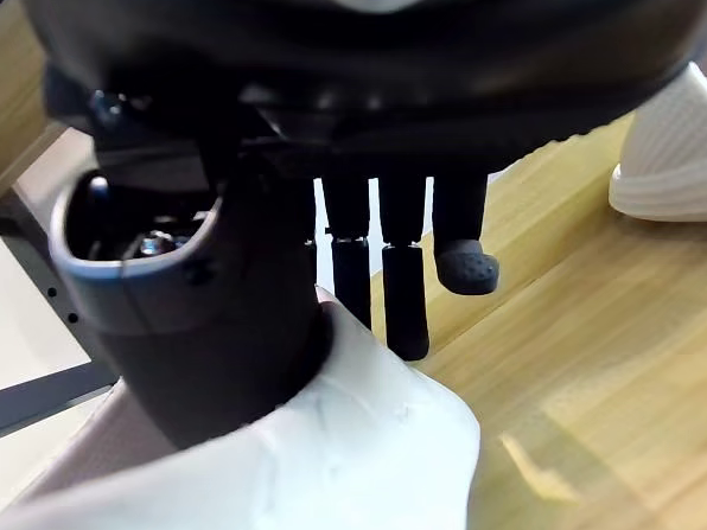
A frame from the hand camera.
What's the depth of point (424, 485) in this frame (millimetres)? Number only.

79

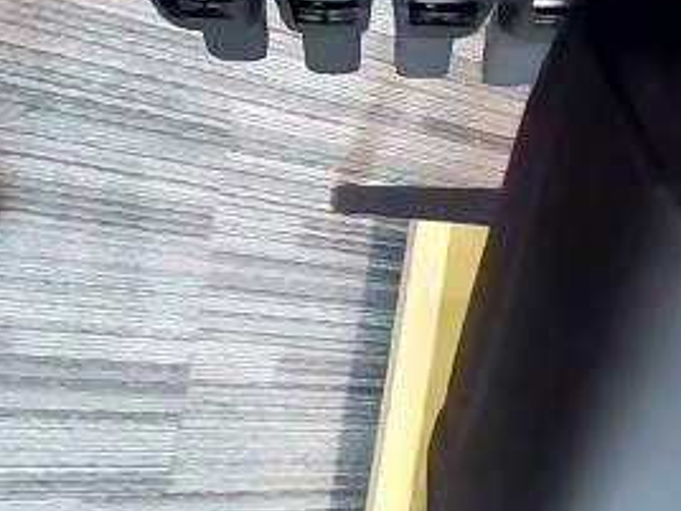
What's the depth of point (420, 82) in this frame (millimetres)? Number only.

656

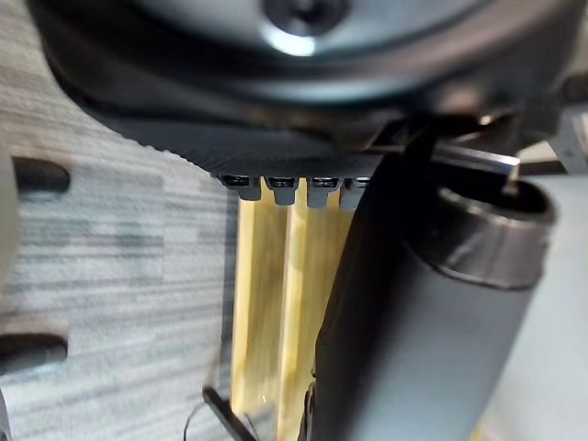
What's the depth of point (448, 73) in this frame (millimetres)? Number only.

37

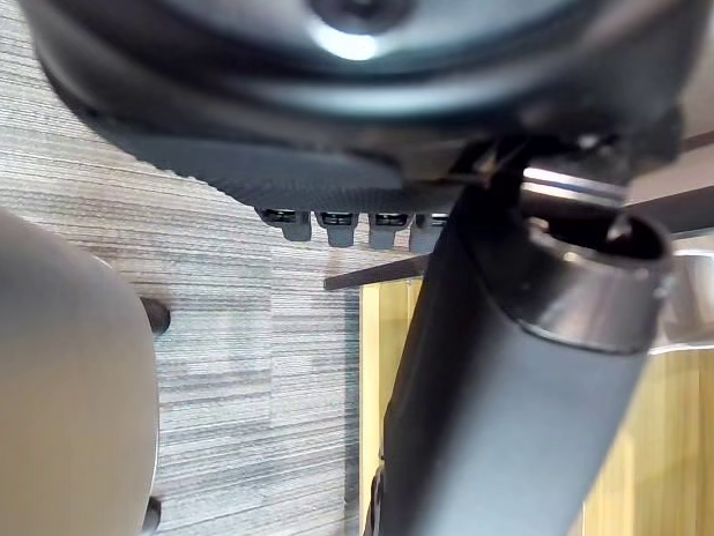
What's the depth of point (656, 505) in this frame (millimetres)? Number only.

286

